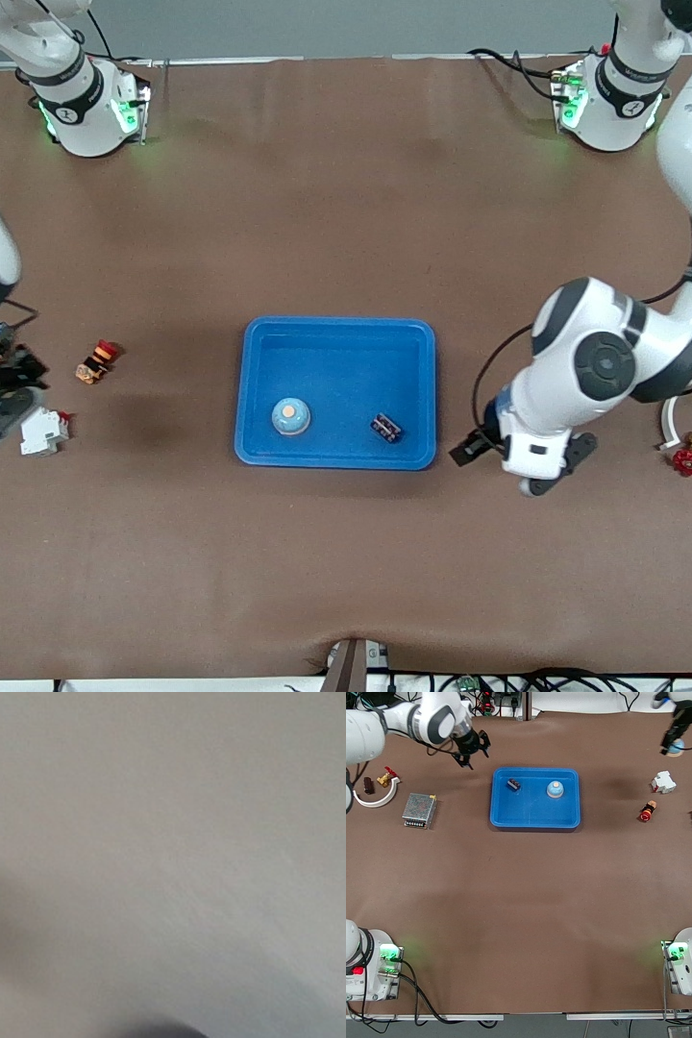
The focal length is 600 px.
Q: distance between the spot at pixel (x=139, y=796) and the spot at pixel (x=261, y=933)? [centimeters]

7.8

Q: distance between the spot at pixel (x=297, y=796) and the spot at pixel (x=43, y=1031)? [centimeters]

14.2

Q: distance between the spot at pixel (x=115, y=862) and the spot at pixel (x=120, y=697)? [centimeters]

6.2

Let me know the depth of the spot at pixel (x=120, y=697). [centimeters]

22.9

